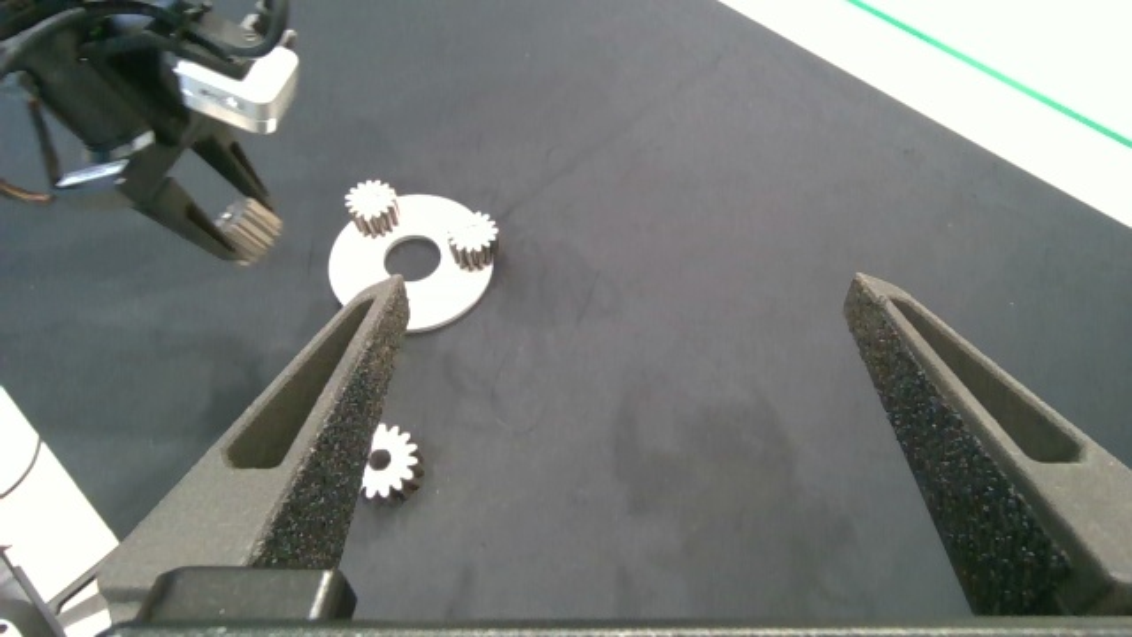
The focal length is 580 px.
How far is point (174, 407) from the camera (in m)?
0.432
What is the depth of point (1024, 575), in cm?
7.3
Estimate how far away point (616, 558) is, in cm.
39.8
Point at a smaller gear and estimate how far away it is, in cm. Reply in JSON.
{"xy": [473, 239], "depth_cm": 47.5}
